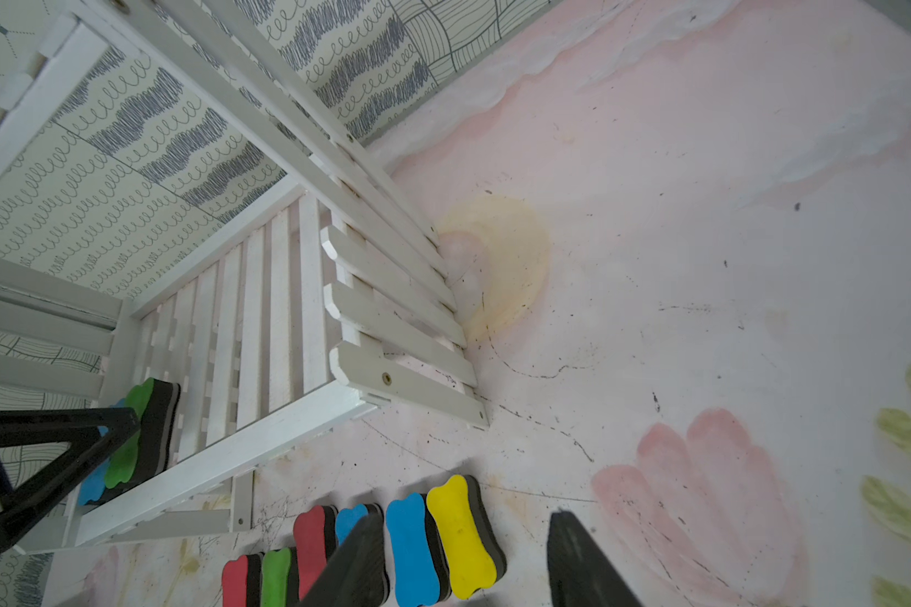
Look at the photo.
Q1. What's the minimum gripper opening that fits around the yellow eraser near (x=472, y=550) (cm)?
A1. 3.7

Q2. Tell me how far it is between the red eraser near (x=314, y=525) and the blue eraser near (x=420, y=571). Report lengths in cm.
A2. 11.8

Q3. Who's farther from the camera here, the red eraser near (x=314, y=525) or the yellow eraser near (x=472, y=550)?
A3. red eraser

